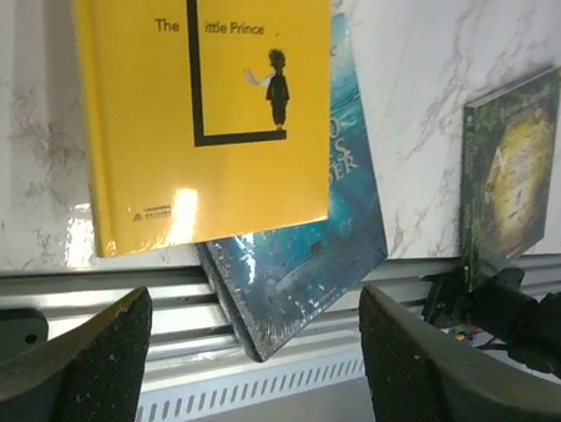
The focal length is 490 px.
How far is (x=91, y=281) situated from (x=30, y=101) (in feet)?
0.385

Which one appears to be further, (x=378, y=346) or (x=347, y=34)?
(x=347, y=34)

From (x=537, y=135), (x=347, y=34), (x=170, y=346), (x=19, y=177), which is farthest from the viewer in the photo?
(x=537, y=135)

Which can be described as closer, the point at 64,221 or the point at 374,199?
the point at 64,221

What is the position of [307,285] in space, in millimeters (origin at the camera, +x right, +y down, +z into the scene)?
(21, 59, 384)

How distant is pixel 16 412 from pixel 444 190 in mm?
485

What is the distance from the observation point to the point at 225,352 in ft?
1.285

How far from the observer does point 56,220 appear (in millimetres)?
280

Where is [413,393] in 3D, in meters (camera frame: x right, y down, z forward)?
(0.026, 0.036, 0.095)

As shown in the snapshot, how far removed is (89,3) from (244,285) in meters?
0.201

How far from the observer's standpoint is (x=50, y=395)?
0.075 meters

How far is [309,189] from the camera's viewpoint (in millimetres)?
316

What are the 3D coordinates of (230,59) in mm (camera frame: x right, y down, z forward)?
(-28, -83, 269)

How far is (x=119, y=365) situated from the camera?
4.37 inches

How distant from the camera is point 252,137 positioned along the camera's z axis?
285 millimetres

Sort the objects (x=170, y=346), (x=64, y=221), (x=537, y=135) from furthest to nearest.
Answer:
1. (x=537, y=135)
2. (x=170, y=346)
3. (x=64, y=221)

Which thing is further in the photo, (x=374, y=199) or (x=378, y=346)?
(x=374, y=199)

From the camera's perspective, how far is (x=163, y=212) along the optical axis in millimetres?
265

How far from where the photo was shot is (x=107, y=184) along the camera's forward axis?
0.805ft

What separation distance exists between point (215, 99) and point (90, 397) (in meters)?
0.201

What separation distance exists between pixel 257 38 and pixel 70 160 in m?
0.126

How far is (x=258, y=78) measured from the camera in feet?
0.919

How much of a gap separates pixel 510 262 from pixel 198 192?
18.14 inches
